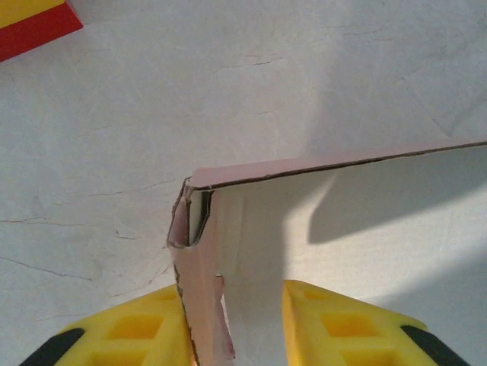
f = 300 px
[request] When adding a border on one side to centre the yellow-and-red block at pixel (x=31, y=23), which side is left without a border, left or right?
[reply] Right
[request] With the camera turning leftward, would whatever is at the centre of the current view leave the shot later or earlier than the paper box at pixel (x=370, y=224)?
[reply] Later
